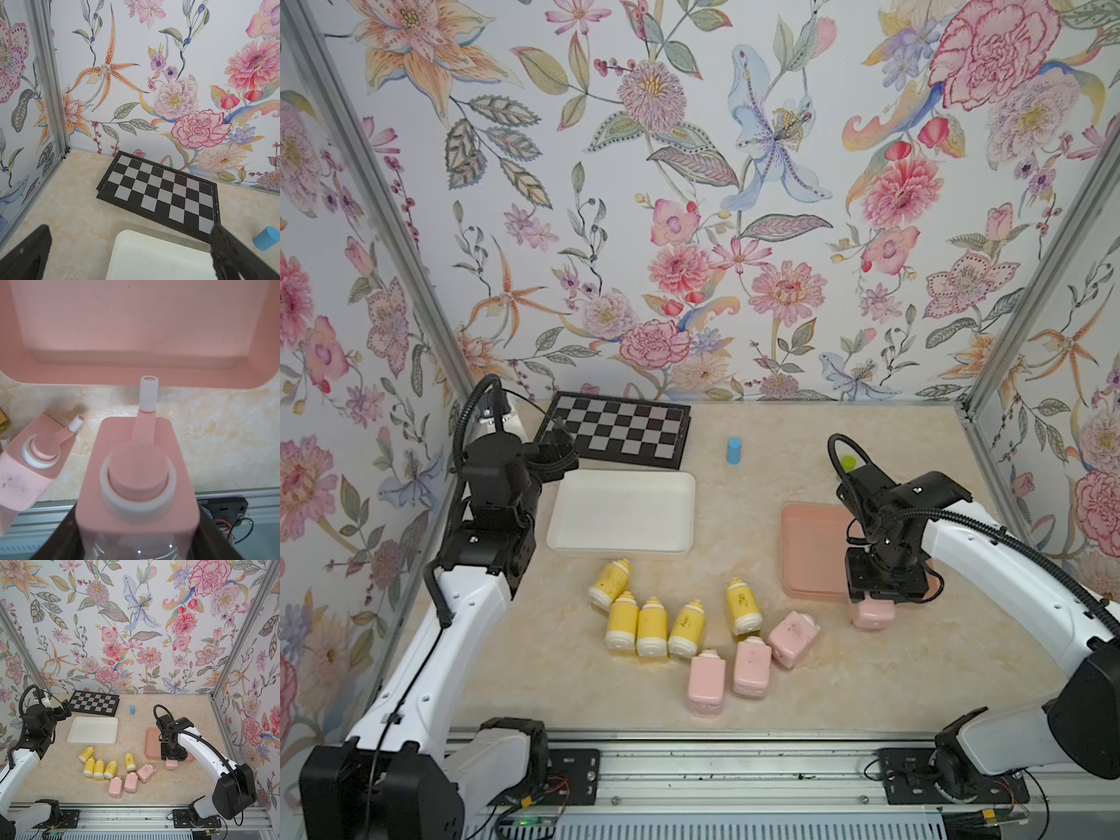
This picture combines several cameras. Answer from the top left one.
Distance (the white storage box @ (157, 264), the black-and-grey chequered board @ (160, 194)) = 14.7 cm
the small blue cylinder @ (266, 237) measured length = 6.2 cm
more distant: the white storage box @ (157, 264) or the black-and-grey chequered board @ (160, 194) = The black-and-grey chequered board
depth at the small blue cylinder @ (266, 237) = 37.2 cm
